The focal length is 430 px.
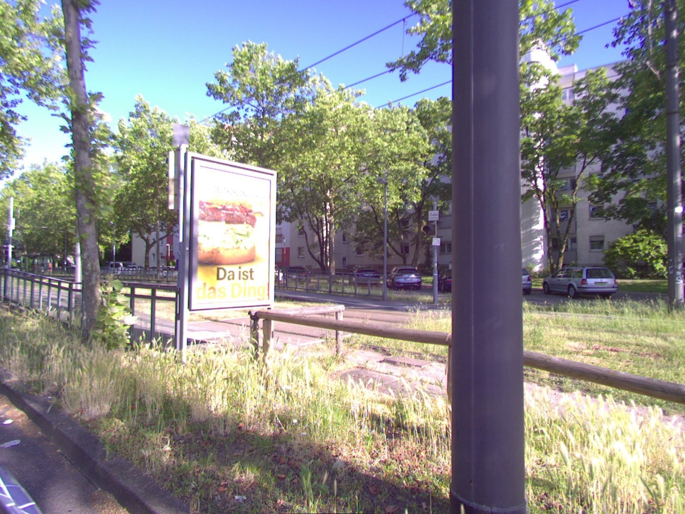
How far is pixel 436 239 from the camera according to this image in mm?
44101

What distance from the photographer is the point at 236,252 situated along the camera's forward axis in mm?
5753

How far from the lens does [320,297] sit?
58.5 feet

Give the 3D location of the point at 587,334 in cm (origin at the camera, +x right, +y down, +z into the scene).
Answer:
(487, 150, 864)

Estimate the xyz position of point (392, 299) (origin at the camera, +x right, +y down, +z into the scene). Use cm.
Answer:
(194, 163, 1685)

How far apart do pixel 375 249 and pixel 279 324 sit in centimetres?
4229

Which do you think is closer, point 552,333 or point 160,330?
point 552,333

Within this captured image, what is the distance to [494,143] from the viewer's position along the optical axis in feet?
6.35

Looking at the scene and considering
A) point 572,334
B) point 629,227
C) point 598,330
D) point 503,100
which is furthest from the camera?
point 629,227

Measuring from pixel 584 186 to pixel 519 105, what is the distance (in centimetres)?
4296

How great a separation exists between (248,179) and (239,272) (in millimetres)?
1269

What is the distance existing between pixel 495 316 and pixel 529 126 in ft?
32.9

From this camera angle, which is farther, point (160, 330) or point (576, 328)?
point (576, 328)

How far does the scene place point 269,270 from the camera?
6.14 meters

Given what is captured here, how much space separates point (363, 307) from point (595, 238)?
107 feet

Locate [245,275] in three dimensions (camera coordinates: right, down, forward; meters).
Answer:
(-1.35, 0.25, 5.87)

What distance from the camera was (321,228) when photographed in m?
45.6

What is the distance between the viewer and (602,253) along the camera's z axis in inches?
1503

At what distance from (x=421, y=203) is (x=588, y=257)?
15.8 meters

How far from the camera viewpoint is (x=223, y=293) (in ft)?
18.4

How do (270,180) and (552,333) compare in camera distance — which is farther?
(552,333)

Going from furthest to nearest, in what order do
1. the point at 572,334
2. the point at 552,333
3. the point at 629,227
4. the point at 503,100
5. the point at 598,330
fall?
1. the point at 629,227
2. the point at 598,330
3. the point at 572,334
4. the point at 552,333
5. the point at 503,100

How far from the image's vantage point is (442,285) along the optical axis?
82.5ft
